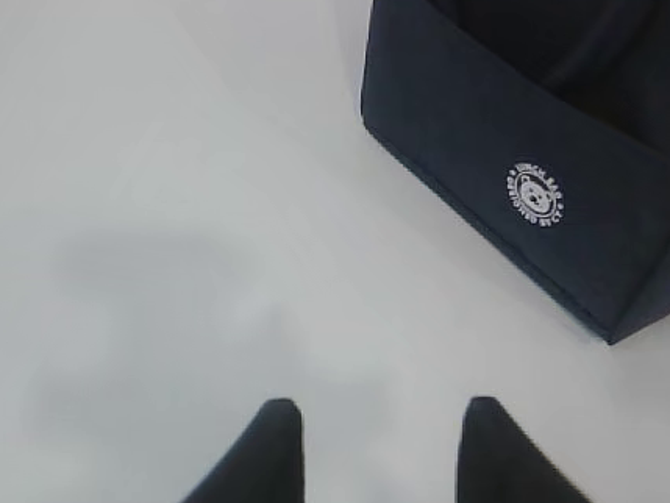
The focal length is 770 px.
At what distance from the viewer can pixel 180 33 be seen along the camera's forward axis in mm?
501

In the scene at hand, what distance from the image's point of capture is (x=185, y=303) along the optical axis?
37.4cm

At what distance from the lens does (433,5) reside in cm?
35.5

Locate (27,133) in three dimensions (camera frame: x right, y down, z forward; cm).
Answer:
(-17.6, -6.8, 45.0)

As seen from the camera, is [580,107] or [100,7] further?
[100,7]

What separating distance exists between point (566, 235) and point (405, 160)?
4.43 inches

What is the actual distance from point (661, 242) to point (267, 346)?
178 millimetres

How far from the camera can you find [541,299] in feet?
1.21

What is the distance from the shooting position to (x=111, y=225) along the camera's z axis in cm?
40.5

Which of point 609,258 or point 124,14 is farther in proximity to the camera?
point 124,14

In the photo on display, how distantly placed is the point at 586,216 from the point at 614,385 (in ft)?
0.25

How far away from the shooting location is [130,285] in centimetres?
38.1

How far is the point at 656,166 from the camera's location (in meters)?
0.30

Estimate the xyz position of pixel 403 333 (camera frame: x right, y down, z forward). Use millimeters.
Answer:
(32, 38, 359)

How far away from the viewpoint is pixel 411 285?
37.5cm

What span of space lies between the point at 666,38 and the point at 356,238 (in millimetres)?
176

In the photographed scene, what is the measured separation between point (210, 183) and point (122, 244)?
0.188 feet

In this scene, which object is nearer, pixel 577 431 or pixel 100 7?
pixel 577 431

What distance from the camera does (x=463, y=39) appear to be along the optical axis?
0.34 m

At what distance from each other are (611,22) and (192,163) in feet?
0.77

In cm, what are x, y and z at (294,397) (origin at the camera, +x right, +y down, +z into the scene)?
(-1.8, 6.5, 34.0)
